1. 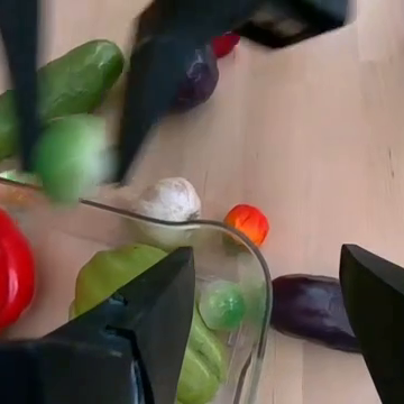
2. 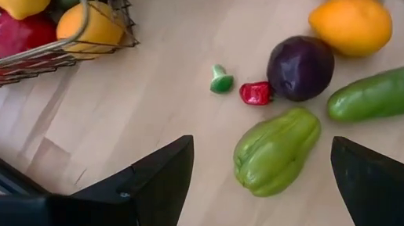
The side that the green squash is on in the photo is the right.
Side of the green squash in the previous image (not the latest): left.
